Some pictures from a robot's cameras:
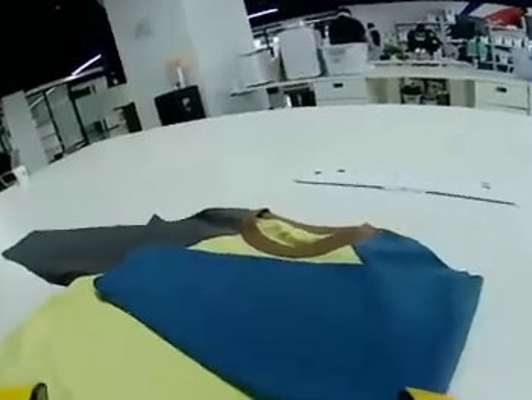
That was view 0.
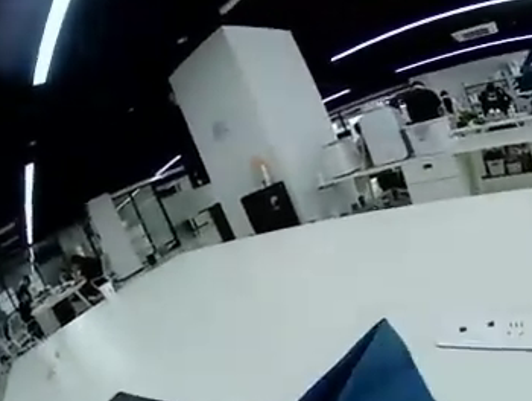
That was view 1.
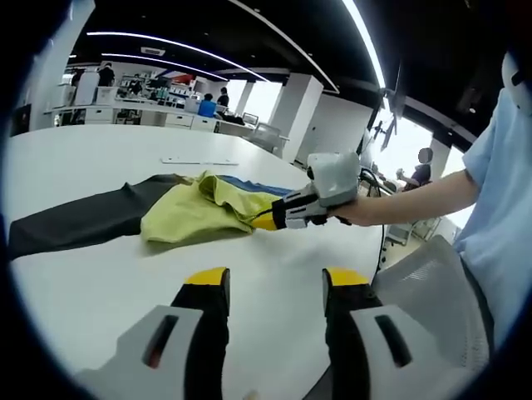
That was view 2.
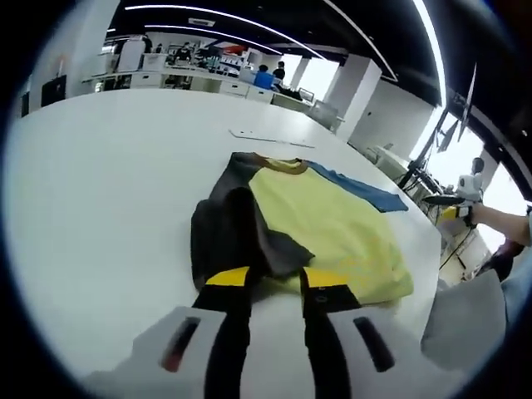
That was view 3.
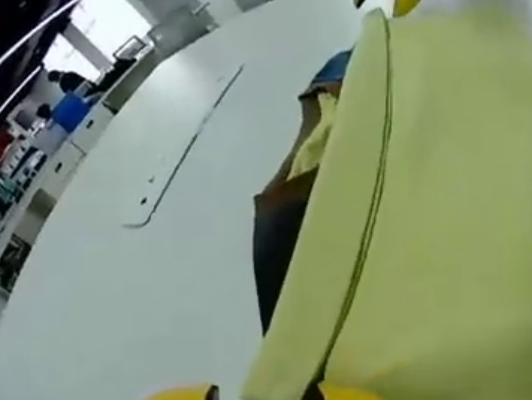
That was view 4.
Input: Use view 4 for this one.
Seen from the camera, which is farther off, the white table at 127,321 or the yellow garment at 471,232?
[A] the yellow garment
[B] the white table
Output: [B]
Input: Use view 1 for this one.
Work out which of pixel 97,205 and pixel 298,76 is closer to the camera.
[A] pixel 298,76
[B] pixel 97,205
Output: [A]
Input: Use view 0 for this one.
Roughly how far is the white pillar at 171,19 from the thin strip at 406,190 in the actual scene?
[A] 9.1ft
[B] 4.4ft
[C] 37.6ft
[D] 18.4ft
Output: [A]
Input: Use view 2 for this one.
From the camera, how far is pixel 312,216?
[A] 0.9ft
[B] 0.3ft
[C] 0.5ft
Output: [A]
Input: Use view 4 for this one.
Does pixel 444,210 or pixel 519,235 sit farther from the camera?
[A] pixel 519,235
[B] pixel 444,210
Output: [B]
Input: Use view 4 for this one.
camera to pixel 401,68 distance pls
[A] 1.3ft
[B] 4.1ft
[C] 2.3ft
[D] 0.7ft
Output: [D]
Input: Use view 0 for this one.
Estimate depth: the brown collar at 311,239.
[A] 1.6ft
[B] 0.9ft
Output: [B]
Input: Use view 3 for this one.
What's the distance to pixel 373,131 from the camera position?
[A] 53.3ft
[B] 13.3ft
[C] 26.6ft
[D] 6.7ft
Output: [B]
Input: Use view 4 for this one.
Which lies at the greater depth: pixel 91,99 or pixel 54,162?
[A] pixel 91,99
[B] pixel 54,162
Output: [A]
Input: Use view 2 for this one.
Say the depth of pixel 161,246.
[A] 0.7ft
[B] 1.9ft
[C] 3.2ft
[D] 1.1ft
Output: [A]
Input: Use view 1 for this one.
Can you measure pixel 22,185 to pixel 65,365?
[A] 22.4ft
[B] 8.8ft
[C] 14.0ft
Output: [C]
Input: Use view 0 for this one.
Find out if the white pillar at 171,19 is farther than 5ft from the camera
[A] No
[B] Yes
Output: [B]
